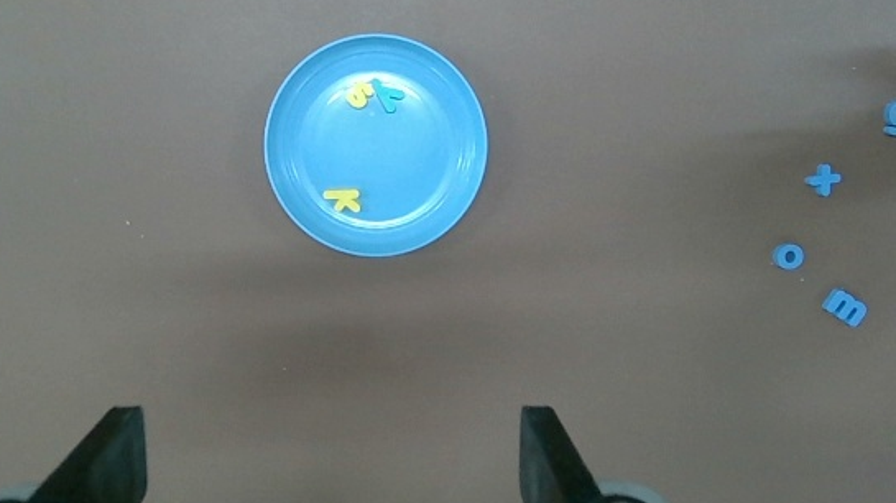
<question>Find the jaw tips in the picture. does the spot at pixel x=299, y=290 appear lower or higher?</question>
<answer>Higher.</answer>
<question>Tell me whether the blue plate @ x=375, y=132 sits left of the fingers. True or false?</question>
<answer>False.</answer>
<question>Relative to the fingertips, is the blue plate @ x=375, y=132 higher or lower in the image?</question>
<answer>Higher.</answer>
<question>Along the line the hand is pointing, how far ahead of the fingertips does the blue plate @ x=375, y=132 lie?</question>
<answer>~0.425 m.</answer>
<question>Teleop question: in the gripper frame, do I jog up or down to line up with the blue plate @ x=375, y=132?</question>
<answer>Up.</answer>
